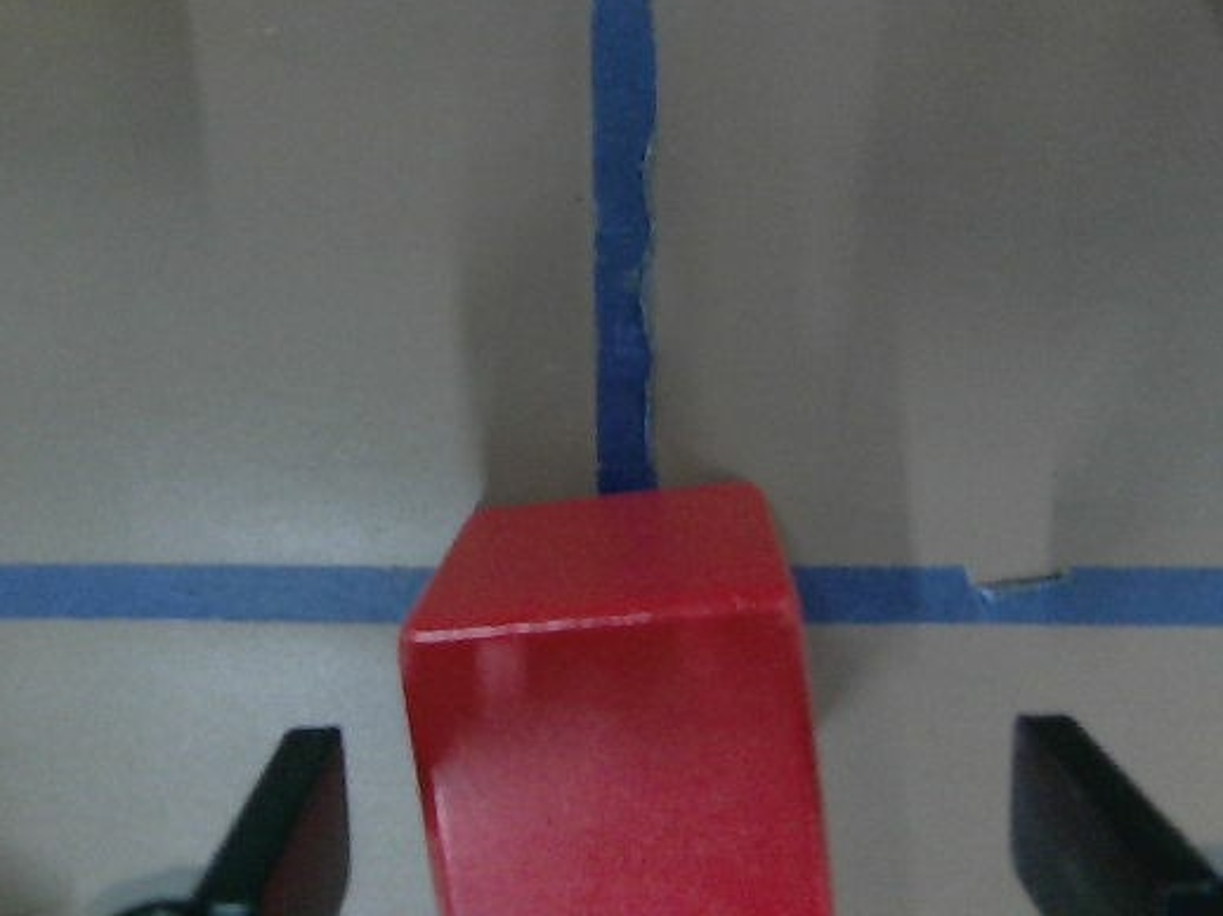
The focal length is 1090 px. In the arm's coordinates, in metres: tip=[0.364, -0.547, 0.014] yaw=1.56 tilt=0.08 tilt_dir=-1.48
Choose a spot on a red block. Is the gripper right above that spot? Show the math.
Red block: at (603, 662)
Where the gripper would land: (673, 752)
Offset right in the image ≈ -0.008 m
Offset up in the image ≈ 0.024 m
Image right, in the arm's axes = (cos(yaw), sin(yaw)) = (cos(1.56), sin(1.56)) = (0.011, 1.000)
Image up, in the arm's axes = (-sin(yaw), cos(yaw)) = (-1.000, 0.011)
Move = offset right × image right + offset up × image up = -0.008 × (0.011, 1.000) + 0.024 × (-1.000, 0.011) = (-0.024, -0.008) m
Target = tip + move = (0.364, -0.547) + (-0.024, -0.008) = (0.340, -0.555) m
Distance to move = √((-0.024)² + (-0.008)²) = 0.025 m
Lined up (within 0.02 m)? 0.025 ≥ 0.02, so no
